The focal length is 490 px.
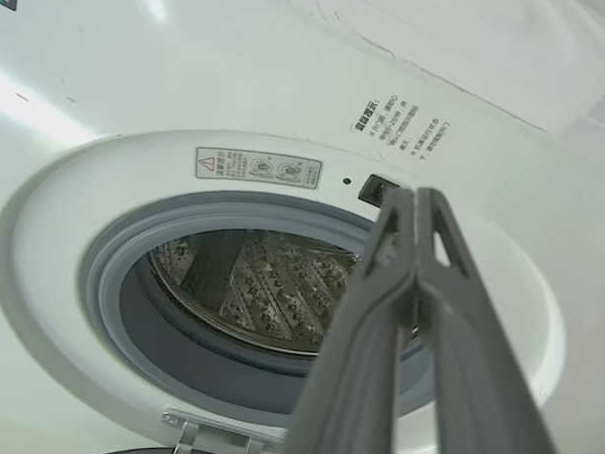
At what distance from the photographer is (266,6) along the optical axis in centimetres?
24.2

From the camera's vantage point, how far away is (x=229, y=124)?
0.29 metres

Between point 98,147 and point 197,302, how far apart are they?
324mm

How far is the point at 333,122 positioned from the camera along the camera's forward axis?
0.28m

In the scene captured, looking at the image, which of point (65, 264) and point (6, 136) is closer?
point (6, 136)

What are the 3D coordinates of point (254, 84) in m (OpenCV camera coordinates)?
(-0.026, -0.078, 0.272)

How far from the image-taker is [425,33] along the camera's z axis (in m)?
0.28

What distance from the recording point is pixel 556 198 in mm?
282

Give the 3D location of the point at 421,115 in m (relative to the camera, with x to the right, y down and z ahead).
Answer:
(0.065, -0.062, 0.264)

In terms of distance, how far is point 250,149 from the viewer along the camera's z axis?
32.9 cm

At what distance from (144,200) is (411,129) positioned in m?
0.20

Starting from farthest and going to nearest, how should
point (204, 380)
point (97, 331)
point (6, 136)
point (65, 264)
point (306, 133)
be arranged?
1. point (204, 380)
2. point (97, 331)
3. point (65, 264)
4. point (6, 136)
5. point (306, 133)

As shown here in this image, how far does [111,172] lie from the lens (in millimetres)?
364

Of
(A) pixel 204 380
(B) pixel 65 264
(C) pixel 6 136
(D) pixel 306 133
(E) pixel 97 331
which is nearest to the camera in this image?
(D) pixel 306 133

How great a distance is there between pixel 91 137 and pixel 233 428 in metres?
0.41

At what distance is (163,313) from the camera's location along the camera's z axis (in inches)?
22.94

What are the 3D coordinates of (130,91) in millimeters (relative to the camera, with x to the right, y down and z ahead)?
(-95, -77, 294)

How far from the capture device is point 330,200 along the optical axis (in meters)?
0.35

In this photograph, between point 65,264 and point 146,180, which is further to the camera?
point 65,264

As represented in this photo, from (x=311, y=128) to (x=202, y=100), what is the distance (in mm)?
62

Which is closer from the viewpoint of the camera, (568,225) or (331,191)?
(568,225)

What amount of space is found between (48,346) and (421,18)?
47.5 cm

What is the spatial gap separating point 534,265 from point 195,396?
0.40 metres
